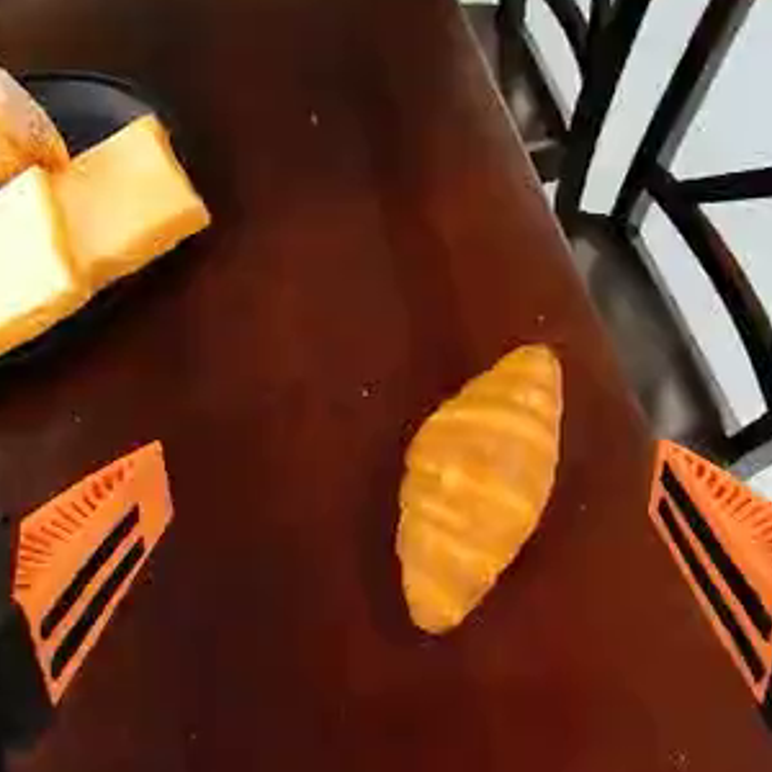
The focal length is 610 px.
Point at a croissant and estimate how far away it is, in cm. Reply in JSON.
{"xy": [479, 461], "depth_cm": 27.0}
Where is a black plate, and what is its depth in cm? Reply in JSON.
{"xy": [91, 104], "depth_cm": 45.0}
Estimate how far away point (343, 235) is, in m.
0.39
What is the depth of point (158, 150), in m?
0.39
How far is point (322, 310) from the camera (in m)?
0.36
